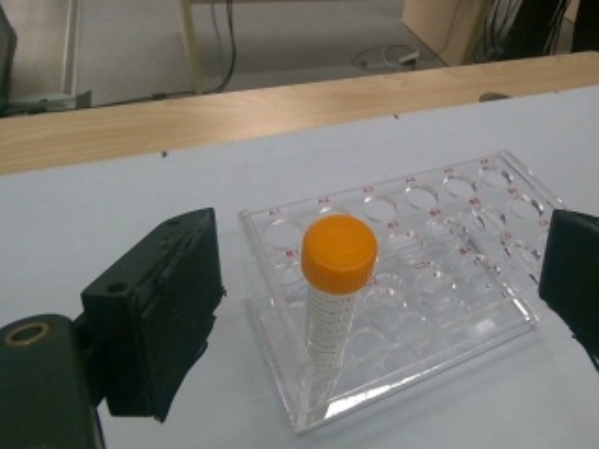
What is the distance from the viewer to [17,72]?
1.649 meters

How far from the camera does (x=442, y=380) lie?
0.208 meters

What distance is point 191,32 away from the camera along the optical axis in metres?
1.466

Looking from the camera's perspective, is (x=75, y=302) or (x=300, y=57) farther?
(x=300, y=57)

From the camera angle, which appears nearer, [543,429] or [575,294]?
[575,294]

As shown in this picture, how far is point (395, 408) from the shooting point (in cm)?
19.9

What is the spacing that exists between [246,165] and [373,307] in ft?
0.617

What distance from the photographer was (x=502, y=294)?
0.165 meters

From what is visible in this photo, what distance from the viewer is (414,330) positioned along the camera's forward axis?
16.0cm

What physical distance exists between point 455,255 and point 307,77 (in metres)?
1.701

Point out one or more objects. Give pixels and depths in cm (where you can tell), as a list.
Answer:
- orange-capped tube (336, 289): 11.1 cm
- clear plastic rack (465, 272)

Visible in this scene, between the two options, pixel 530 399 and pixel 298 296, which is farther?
pixel 530 399

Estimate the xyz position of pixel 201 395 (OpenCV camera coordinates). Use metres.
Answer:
(-0.047, 0.083, 0.202)

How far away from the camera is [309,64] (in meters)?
1.824

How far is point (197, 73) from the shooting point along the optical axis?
155.6 cm

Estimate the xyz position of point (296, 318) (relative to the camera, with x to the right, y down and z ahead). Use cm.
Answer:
(-0.1, 3.5, 15.3)

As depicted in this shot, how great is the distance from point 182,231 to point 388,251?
0.111m

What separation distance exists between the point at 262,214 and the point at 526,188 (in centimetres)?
13.8
